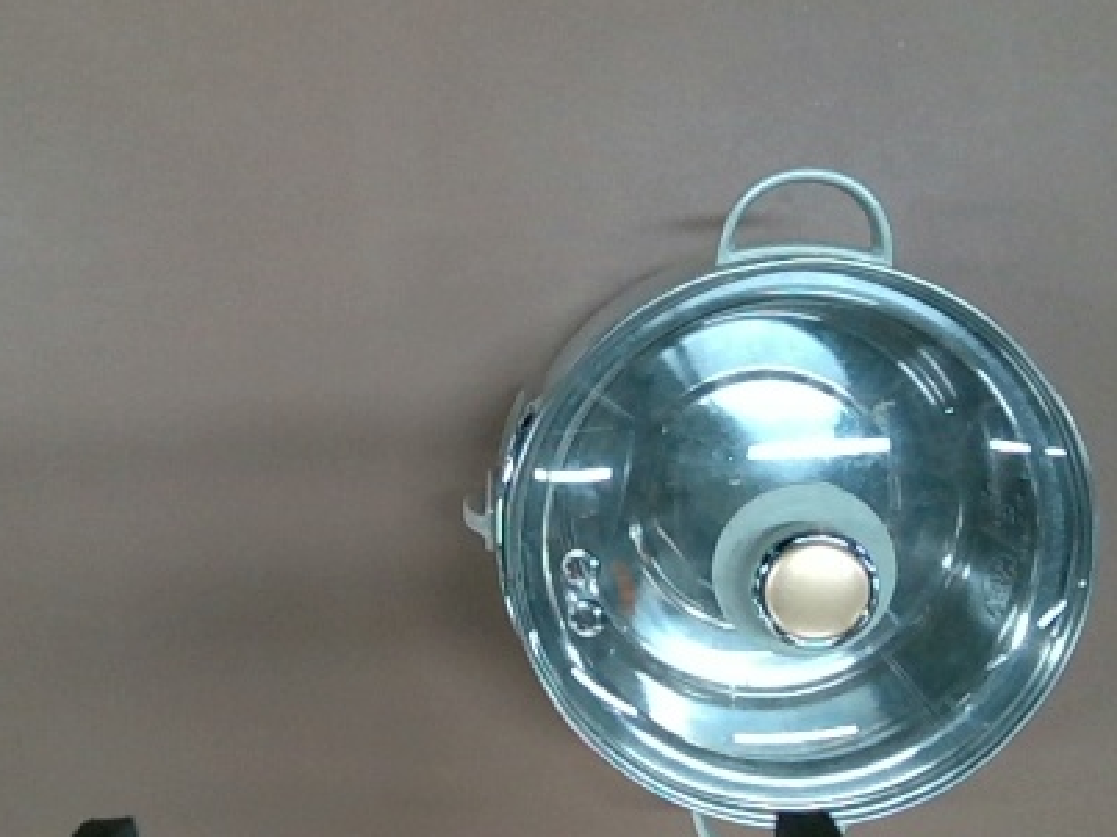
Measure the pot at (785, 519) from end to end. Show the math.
Real size ≈ 24.3 cm
Endpoints: (607, 313), (984, 761)
Size in the image = sqrt((984 - 607)^2 + (761 - 313)^2) = 586 px
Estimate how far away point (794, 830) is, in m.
0.140
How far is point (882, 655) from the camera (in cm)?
47.1
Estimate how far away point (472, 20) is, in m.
0.544
